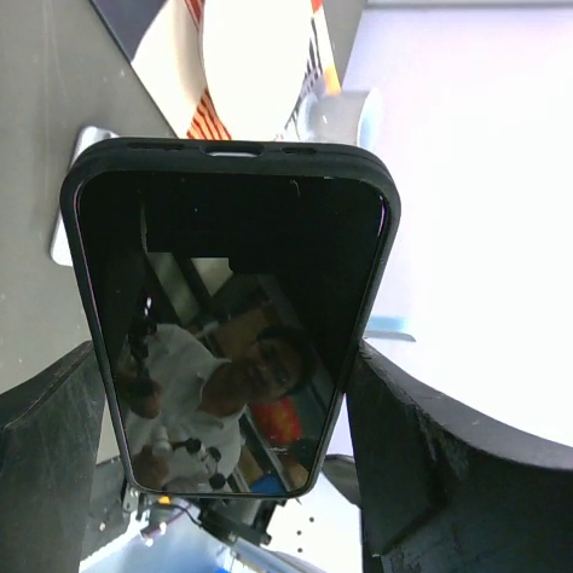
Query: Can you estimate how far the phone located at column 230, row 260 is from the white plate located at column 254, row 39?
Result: The straight-line distance between the white plate located at column 254, row 39 and the phone located at column 230, row 260 is 0.455 m.
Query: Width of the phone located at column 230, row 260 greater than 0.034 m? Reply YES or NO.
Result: YES
